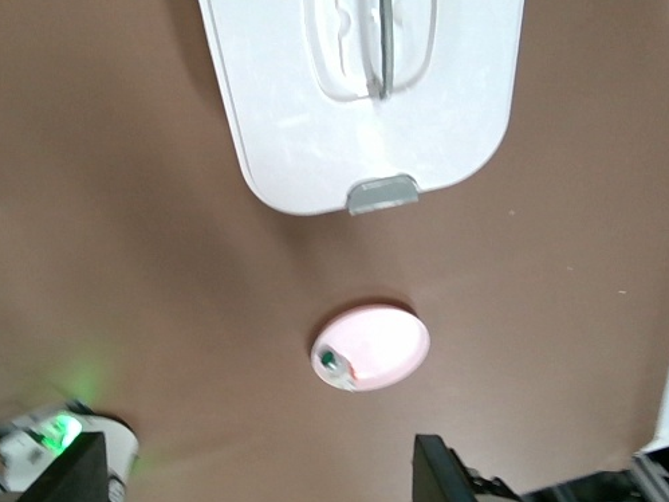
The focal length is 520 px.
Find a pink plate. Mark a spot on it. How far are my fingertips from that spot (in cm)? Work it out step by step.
Where the fingertips would meet: pixel (259, 462), depth ≈ 16.4 cm
Pink plate: pixel (381, 345), depth ≈ 81.8 cm
Ahead = object depth - fingertip depth = 81.8 - 16.4 = 65.4 cm
Right of the fingertips ≈ 15.0 cm
Down from the fingertips ≈ 6.3 cm
Distance = √(ahead² + right² + down²) = √(65.4² + 15.0² + 6.3²) = 67.4 cm
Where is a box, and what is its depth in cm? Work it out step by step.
Pixel: (263, 141)
Edges: (216, 77), (514, 77)
Apparent span = 514 - 216 = 298 px
True span ≈ 24.1 cm
Distance from the camera = focal length · true span / apparent span = 520 · 24.1 / 298 = 42.1 cm
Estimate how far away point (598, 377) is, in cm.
97.9
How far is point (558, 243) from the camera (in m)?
0.75
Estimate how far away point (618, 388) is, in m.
1.01
